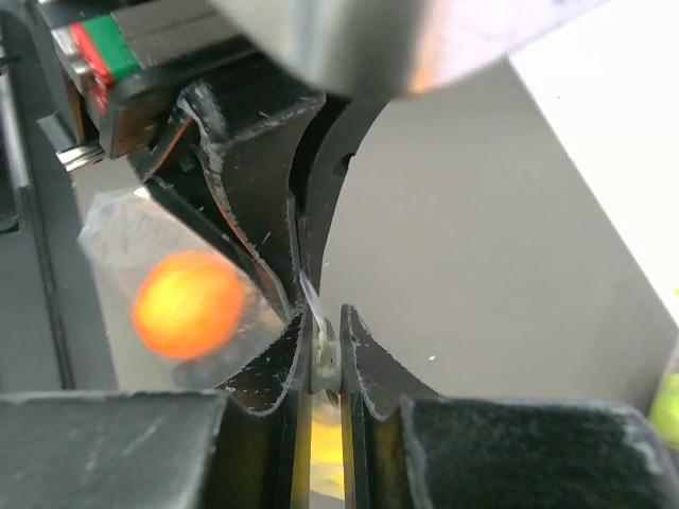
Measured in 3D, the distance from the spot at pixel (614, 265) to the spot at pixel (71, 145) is 27.0in.
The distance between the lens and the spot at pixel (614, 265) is 23.9in.
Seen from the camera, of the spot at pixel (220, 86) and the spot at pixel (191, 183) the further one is the spot at pixel (191, 183).
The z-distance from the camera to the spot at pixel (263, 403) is 2.7in.
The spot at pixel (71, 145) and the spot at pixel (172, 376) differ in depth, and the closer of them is the spot at pixel (71, 145).
